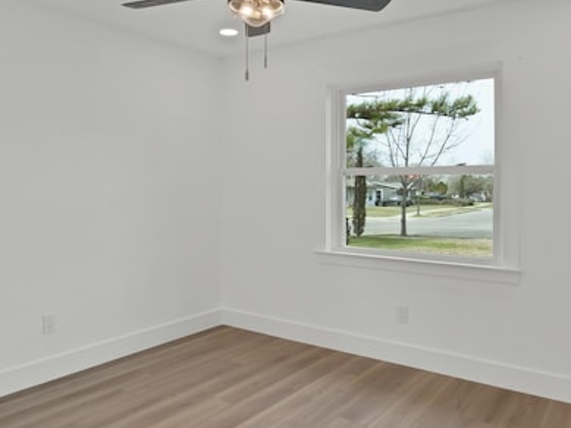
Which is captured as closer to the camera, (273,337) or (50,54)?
(50,54)

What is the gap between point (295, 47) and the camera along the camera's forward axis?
14.4 feet

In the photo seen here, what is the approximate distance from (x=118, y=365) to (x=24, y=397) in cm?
71

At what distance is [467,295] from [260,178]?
196 centimetres

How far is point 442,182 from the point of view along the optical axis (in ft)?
12.8

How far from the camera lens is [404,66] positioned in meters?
3.88

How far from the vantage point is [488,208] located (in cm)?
374

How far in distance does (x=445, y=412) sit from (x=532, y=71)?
86.0 inches

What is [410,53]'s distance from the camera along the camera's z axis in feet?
12.6

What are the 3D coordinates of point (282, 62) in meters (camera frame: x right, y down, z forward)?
(-0.03, -1.30, 4.46)

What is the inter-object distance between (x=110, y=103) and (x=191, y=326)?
79.6 inches

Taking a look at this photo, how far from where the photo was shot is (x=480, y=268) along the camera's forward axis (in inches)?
142

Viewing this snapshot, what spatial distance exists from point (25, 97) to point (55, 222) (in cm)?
85

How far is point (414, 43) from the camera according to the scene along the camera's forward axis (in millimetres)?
3816

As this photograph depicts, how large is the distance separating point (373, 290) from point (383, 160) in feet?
3.38

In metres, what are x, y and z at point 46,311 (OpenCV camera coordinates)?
(-1.63, 0.66, 3.49)

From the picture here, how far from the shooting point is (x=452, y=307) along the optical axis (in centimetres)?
375

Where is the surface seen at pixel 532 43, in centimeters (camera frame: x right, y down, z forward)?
(156, -109, 338)

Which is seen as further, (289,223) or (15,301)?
(289,223)

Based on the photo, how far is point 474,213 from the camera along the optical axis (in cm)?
379

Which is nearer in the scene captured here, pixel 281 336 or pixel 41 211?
pixel 41 211
